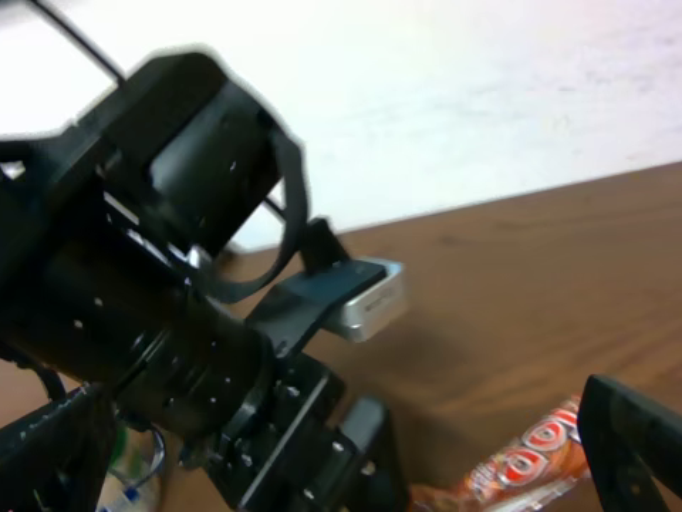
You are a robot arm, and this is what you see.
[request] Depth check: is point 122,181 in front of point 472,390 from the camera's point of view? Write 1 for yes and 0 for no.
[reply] 1
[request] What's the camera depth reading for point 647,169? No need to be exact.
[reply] approximately 606 millimeters
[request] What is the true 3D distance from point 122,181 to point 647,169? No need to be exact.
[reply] approximately 667 millimeters
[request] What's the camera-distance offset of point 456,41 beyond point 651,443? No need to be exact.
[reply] approximately 469 millimeters
